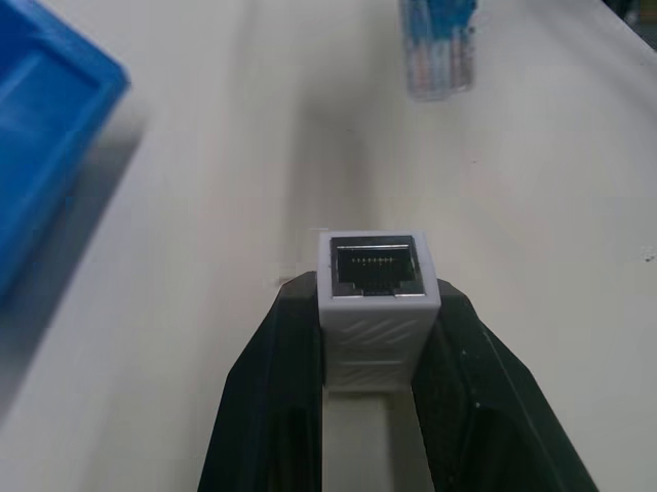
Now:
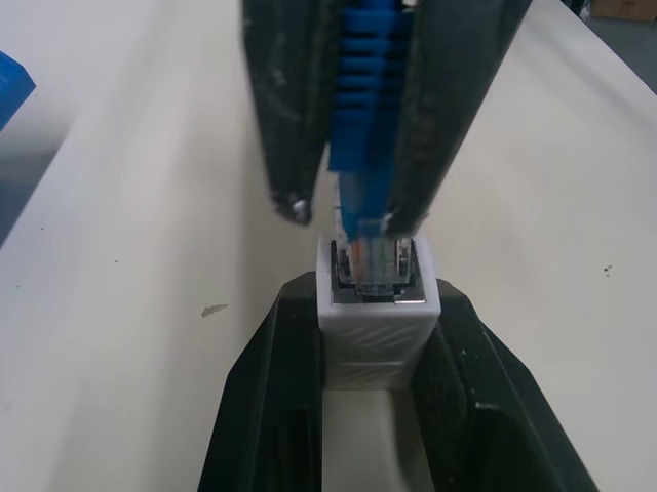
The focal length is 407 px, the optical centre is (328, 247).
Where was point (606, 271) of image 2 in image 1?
[647, 259]
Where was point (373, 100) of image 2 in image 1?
moved
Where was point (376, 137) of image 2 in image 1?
moved
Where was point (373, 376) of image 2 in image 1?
on the gripper
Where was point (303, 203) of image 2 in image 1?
moved
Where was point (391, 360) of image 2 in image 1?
on the gripper
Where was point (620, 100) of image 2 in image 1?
out of view
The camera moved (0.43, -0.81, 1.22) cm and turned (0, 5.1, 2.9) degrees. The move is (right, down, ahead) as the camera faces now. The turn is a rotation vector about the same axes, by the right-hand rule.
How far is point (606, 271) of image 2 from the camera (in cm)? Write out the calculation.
In image 1: (647, 259)
Lens distortion: small
Without the rotation = (647, 259) rotated by (0, -5.1, -2.9) degrees = (592, 244)
Shift in y = 244 - 271 = -27 px
Pixels from centre = 244 - 247 = -3 px
Depth = (focal length × move down - pixels from centre × move ahead) / shift = (407 × (-0.81) - (-3) × 1.22) / (-27) = (-329.67 - (-3.66)) / (-27) = -326.01 / (-27) = 12.1 cm
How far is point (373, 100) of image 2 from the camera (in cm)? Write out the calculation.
In image 1: it moved, so can't triangulate
Estimated depth ≈ 5.3 cm
